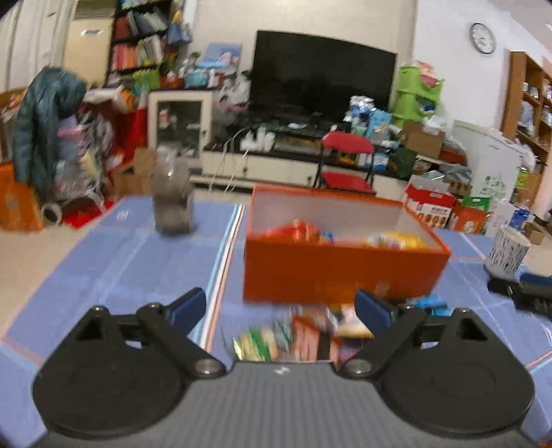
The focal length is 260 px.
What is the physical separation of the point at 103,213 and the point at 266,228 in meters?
1.22

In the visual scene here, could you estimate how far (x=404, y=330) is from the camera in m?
0.08

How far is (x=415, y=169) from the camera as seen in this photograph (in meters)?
1.60

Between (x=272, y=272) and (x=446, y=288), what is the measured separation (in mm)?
336

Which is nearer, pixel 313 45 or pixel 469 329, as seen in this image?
pixel 469 329

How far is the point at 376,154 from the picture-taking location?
61.41 inches

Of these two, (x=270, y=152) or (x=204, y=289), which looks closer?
(x=204, y=289)

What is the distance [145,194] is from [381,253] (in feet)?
4.85

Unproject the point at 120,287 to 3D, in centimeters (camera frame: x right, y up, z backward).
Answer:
(-23.6, -8.5, -30.9)

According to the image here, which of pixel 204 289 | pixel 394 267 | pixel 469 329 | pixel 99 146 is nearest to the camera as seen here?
pixel 469 329

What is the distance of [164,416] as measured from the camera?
0.04m

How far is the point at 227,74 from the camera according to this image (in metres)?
1.67

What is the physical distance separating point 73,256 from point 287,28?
219.4cm

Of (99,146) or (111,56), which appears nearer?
(99,146)

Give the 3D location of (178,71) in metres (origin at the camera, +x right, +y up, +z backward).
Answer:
(-0.771, 1.140, -1.491)

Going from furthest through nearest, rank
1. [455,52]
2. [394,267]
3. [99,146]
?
[455,52] → [99,146] → [394,267]

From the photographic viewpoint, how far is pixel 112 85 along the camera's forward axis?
125.2 centimetres

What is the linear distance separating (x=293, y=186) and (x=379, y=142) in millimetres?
648

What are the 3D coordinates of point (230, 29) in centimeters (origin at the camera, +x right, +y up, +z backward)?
(-45.4, 169.1, -165.4)

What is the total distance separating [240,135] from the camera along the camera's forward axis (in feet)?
5.25

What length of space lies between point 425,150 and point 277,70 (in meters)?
1.20

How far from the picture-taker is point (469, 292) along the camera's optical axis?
39.4cm

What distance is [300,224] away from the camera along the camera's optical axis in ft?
1.26
